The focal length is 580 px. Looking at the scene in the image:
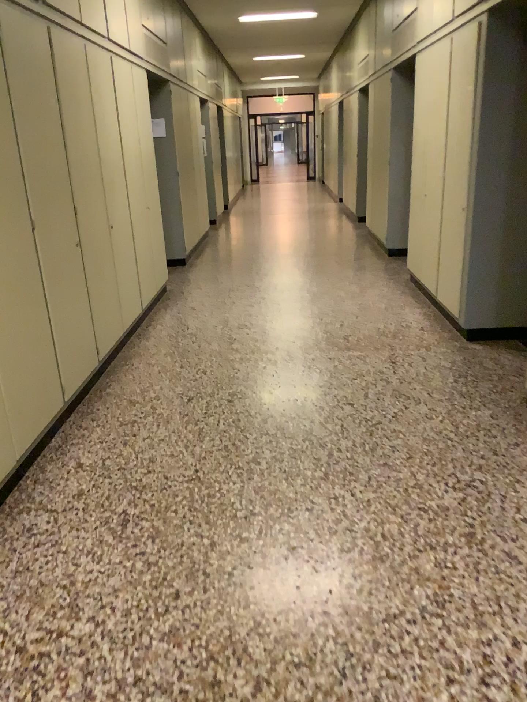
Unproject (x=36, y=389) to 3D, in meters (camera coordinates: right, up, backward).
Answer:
(-1.12, -0.23, -2.86)

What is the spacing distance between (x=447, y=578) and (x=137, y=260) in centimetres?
367

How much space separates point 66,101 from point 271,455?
2329 mm

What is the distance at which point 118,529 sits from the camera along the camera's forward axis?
7.93ft

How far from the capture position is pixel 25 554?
2295mm

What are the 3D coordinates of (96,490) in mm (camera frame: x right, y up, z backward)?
(-770, -684, -2691)

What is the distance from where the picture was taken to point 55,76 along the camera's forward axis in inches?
126

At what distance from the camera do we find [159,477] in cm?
278

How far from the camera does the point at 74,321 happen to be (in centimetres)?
342

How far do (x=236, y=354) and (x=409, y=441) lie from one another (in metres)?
1.68

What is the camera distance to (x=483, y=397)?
3.44 metres

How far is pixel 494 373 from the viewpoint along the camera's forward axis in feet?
12.4

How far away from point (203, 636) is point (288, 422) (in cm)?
151

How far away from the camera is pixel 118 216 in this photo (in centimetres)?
436

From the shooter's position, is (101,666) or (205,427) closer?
(101,666)

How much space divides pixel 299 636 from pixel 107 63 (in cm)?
396

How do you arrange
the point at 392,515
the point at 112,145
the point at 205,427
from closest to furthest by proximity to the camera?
the point at 392,515 → the point at 205,427 → the point at 112,145

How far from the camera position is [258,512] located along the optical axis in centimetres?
249

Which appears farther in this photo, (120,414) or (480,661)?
(120,414)

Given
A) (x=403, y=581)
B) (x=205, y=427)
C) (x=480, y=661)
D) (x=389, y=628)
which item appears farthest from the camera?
(x=205, y=427)

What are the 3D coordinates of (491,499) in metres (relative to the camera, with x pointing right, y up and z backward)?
(0.98, -0.67, -2.48)

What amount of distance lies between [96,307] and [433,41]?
133 inches

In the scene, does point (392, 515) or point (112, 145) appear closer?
point (392, 515)
